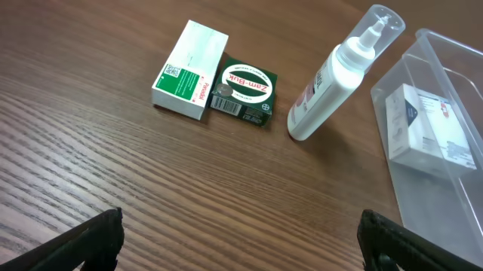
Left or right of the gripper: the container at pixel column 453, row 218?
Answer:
Right
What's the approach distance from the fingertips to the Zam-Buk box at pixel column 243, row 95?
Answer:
17.5 centimeters
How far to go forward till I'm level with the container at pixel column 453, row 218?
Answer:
8.1 centimeters
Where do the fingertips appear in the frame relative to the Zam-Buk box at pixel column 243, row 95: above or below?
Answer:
Below
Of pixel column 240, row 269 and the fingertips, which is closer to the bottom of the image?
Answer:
Pixel column 240, row 269
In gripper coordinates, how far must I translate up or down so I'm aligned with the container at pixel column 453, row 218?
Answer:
Down by 7.9 centimeters
